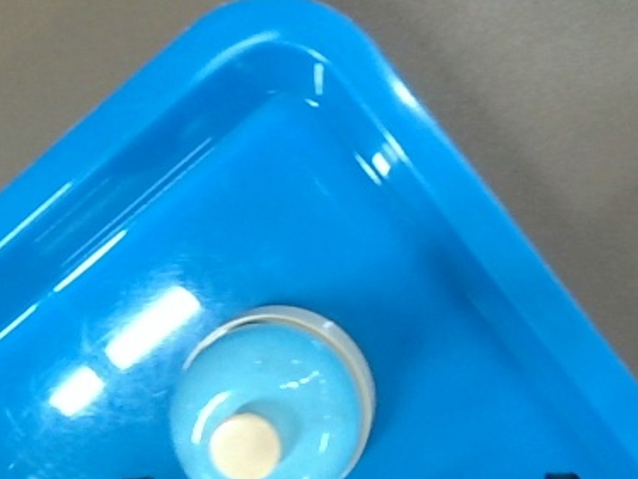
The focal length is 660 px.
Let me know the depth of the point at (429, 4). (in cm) 20.8
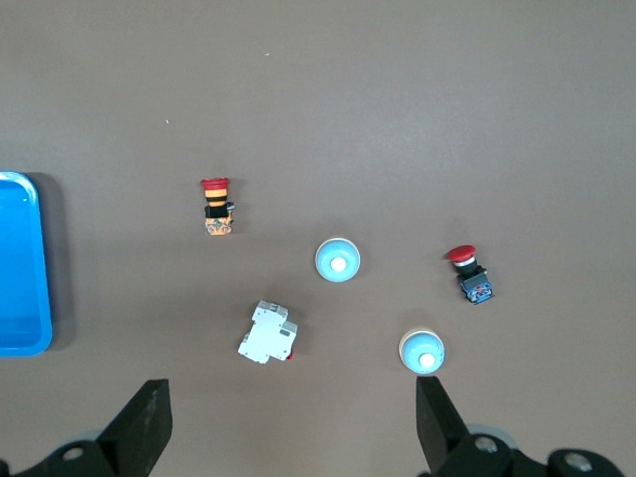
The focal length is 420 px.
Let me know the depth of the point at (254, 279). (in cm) 61.1
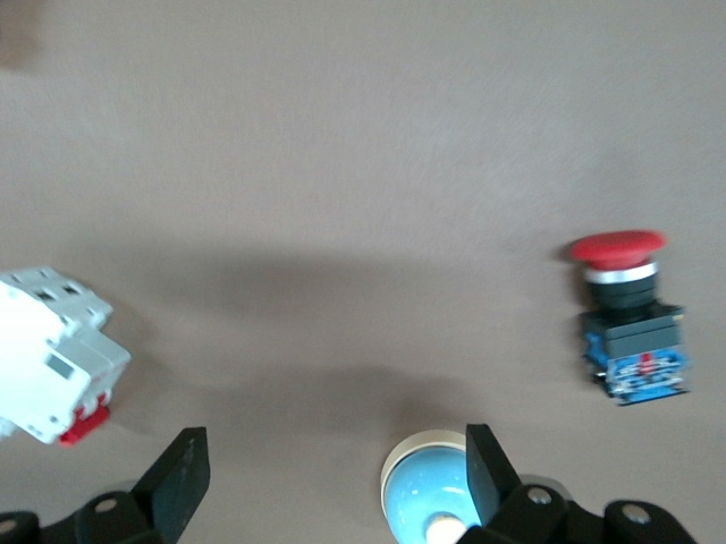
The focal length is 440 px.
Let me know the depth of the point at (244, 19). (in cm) 21.4
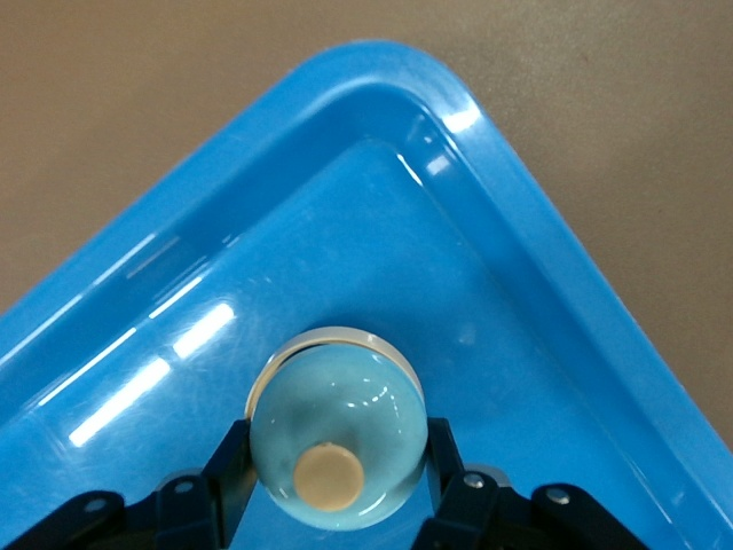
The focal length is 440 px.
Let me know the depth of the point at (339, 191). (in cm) 16.4
